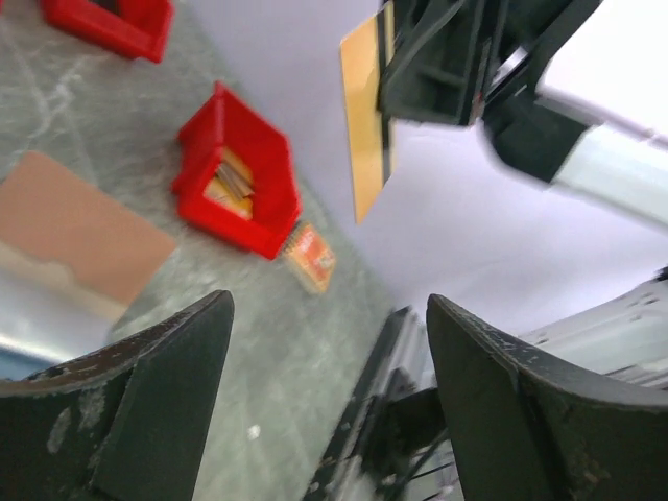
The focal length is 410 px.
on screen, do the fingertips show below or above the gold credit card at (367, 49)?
Below.
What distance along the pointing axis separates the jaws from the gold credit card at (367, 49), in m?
0.089 m.
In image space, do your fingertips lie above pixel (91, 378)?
Yes.
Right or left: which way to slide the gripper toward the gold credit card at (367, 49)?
Right.
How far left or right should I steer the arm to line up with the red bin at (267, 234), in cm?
7.6 cm left.
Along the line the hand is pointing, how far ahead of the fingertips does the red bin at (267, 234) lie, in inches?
8.8 in.
